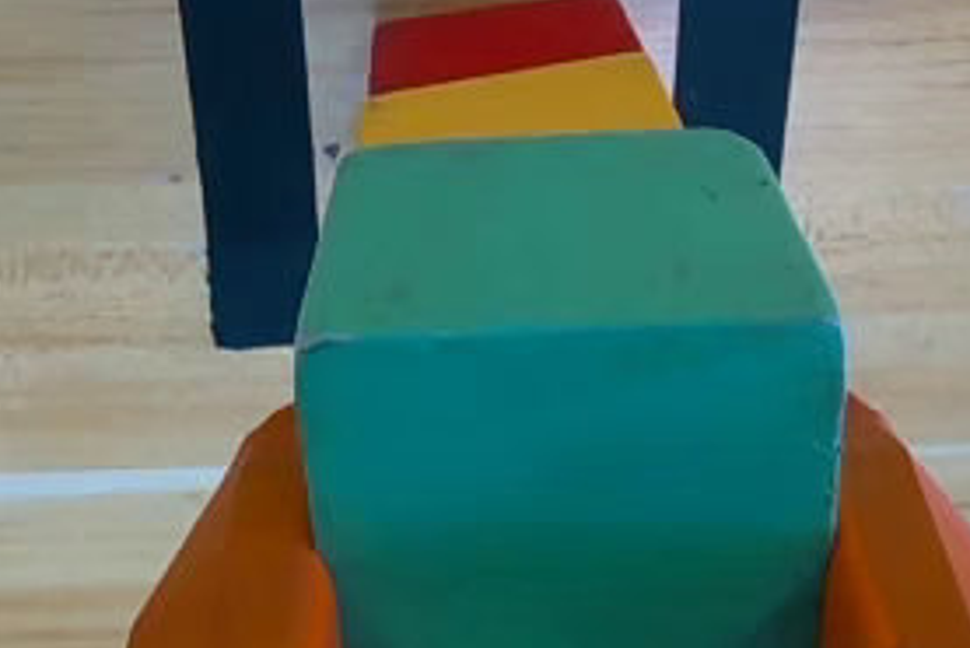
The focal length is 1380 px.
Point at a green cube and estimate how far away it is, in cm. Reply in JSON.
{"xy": [572, 432], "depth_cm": 10.8}
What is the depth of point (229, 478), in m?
0.12
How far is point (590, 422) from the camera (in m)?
0.11
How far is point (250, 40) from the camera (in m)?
0.23
